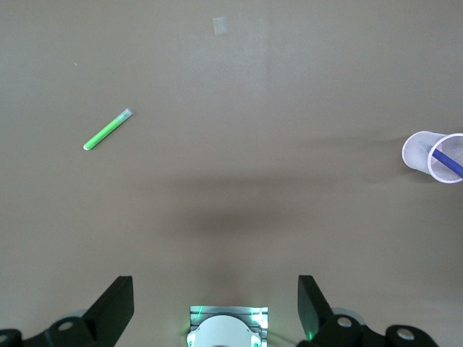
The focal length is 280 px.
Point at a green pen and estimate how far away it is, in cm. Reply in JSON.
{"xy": [124, 116], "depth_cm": 59.2}
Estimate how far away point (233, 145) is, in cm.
60.0
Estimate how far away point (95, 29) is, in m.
0.557
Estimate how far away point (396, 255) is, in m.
0.641
